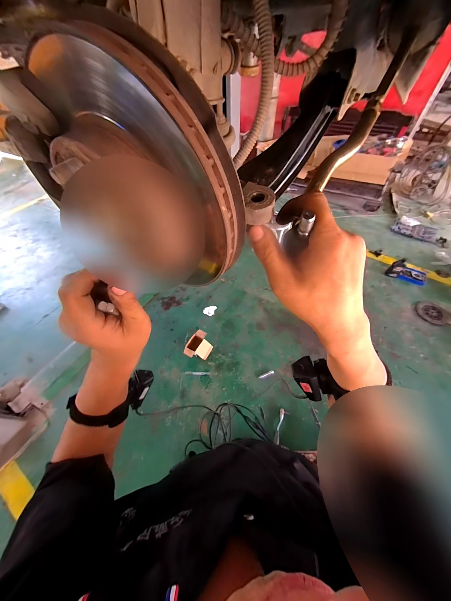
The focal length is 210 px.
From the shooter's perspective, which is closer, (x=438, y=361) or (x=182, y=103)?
(x=182, y=103)

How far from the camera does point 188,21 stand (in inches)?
6.44

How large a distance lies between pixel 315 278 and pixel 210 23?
0.233 meters

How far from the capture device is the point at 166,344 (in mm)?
1647

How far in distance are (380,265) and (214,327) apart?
5.863ft

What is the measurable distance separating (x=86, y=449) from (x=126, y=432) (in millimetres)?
1130

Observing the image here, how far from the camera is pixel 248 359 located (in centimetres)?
157.5

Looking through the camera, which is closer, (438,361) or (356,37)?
(356,37)

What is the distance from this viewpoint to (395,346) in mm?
1695

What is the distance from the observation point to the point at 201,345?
1.561 meters

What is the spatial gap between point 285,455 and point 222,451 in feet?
0.539

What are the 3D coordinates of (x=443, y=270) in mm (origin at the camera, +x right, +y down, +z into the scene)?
(2050, -284, 1933)

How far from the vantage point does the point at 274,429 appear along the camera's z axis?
4.253 ft

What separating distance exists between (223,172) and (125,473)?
5.130 feet

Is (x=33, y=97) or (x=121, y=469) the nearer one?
(x=33, y=97)

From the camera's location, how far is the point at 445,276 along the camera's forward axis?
1899mm

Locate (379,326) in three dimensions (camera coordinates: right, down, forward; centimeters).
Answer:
(142.4, 24.3, 190.3)

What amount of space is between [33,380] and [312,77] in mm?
1999

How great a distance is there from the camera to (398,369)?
1666 mm

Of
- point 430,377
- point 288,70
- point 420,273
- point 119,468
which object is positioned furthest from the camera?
point 420,273

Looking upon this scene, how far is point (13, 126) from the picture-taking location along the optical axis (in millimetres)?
190

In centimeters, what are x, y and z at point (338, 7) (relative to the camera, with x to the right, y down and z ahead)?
(10.8, -28.1, 19.7)

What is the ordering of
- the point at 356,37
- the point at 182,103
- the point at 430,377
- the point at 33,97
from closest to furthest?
the point at 182,103, the point at 33,97, the point at 356,37, the point at 430,377
